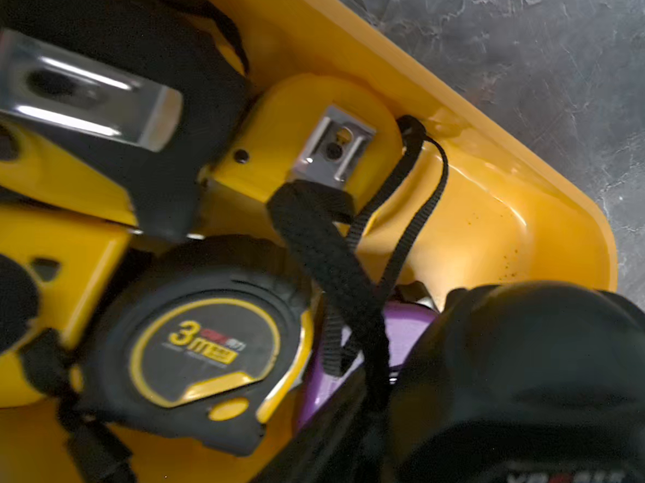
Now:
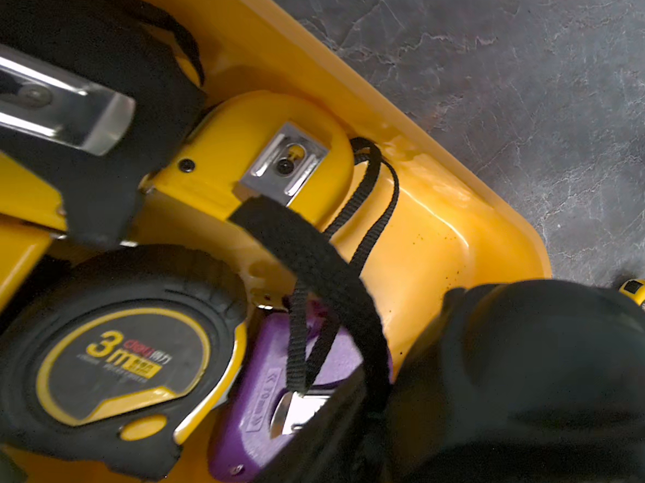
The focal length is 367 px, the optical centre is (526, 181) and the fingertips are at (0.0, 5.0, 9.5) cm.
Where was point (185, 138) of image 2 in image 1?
[236, 129]
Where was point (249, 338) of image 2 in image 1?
[316, 324]
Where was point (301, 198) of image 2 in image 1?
[351, 182]
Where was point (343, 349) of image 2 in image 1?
[405, 331]
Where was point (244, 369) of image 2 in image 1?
[315, 353]
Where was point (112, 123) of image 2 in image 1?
[162, 117]
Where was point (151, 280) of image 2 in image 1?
[218, 271]
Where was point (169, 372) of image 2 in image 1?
[244, 358]
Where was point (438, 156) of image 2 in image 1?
[486, 130]
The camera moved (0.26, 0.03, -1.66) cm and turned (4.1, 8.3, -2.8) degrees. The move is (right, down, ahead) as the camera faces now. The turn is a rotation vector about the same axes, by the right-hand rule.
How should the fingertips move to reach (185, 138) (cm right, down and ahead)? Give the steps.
Match in image 1: (236, 129)
Lens distortion: small
With the camera's turn undone = (236, 129) rotated by (-4.1, -8.3, 2.8) degrees = (144, 133)
Shift in x = 144 - 185 = -41 px
Pixels from centre = 144 - 526 = -382 px
Depth = (focal length * move right - pixels from centre * move ahead) / shift = (367 * 0.26 - (-382) * (-1.66)) / (-41) = (95.42 - 634.12) / (-41) = -538.7 / (-41) = 13.1 cm
Right of the camera = (x - centre x) * depth / focal length = (185 - 526) * 13.1 / 367 = -12.2 cm
Down from the camera = (y - centre y) * depth / focal length = (138 - 181) * 13.1 / 367 = -1.5 cm
From the fingertips = (right, down, depth) - fingertips = (-12.2, -1.5, 13.1) - (0.0, 5.0, 9.5) = (-12.2, -6.5, 3.6) cm
Between the fingers? no
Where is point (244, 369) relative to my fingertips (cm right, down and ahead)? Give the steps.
Match in image 1: (315, 353)
Lens distortion: small
With the camera's turn undone = (315, 353) rotated by (-4.1, -8.3, 2.8) degrees = (216, 393)
Shift in x = 216 - 244 = -28 px
Pixels from centre = 216 - 526 = -310 px
Depth = (focal length * move right - pixels from centre * move ahead) / shift = (367 * 0.26 - (-310) * (-1.66)) / (-28) = (95.42 - 514.6) / (-28) = -419.18 / (-28) = 15.0 cm
Right of the camera: about -11.5 cm
Down from the camera: about 7.2 cm
From the fingertips = (right, down, depth) - fingertips = (-11.5, 7.2, 15.0) - (0.0, 5.0, 9.5) = (-11.5, 2.2, 5.5) cm
Between the fingers? no
